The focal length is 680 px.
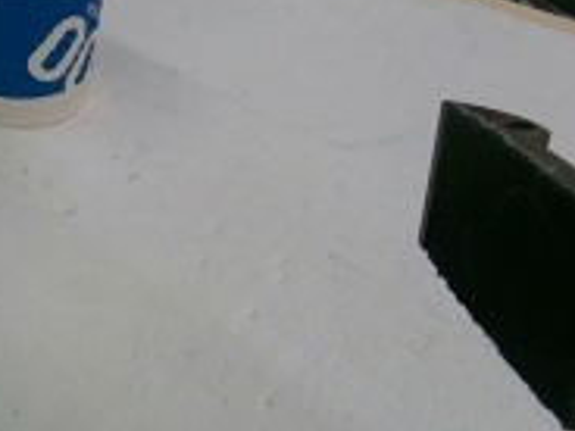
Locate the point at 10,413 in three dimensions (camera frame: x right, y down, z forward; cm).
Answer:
(-7.9, 5.7, 18.6)

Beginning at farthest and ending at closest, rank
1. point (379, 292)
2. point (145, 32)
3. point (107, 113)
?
point (145, 32), point (107, 113), point (379, 292)

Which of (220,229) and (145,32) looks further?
(145,32)

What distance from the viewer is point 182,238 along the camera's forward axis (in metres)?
0.25

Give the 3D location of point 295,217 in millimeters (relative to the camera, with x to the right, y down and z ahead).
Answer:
(2, 0, 273)

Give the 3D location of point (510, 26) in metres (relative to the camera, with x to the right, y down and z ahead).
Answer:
(0.130, -0.114, 0.437)

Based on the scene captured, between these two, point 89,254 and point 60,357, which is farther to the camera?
point 89,254

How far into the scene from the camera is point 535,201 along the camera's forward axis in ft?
0.31

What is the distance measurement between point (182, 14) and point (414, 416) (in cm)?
26.3

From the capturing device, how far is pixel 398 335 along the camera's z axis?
0.785 ft

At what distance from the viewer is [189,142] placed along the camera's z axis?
0.973ft

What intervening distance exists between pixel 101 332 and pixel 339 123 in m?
0.16

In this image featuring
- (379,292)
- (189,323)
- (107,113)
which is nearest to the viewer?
(189,323)

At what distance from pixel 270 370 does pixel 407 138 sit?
150 millimetres

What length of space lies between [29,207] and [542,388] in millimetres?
201

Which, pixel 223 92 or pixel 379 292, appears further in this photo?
pixel 223 92

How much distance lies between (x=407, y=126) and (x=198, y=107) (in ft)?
0.32

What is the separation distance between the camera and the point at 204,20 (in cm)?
38.4

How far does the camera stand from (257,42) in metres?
0.37

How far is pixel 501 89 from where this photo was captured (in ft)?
1.24

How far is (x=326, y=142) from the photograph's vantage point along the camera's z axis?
0.32m

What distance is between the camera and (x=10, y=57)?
25.3 cm

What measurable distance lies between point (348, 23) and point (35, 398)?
0.29m
